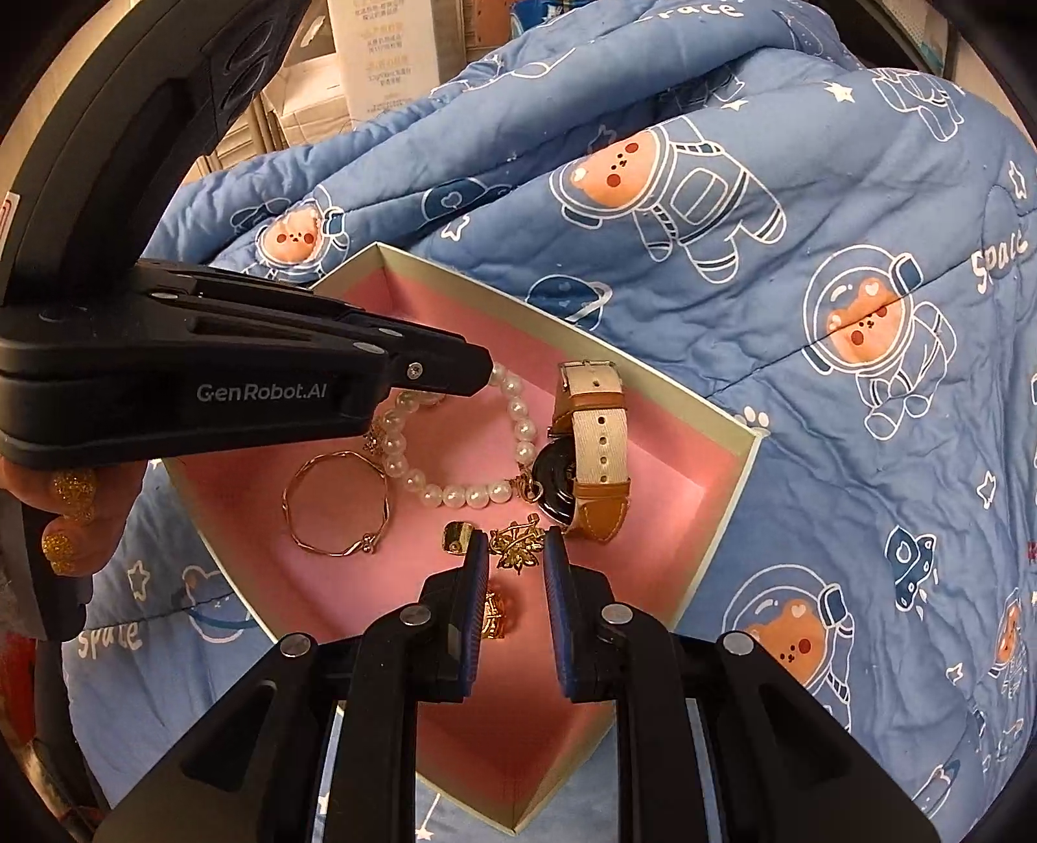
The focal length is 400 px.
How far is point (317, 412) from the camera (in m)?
0.07
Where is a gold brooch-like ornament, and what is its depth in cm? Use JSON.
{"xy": [516, 543], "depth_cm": 13.7}
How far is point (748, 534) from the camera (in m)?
0.15
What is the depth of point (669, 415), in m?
0.15
